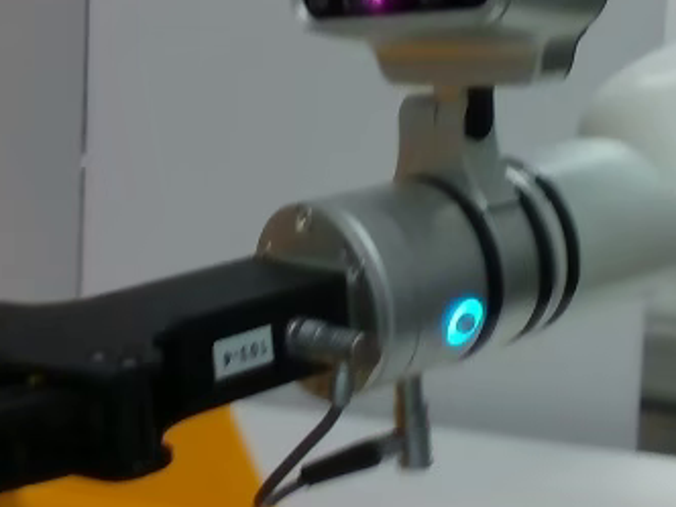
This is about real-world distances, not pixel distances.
**Question:** I'm wondering how far pixel x=186, y=147 is from pixel x=231, y=467.
**Answer:** 423 mm

**Question:** I'm wondering how far pixel x=1, y=257 is from pixel x=369, y=420.
**Answer:** 265 mm

**Question:** I'm wondering how far pixel x=660, y=408 is from pixel x=583, y=404.
**Answer:** 1703 mm

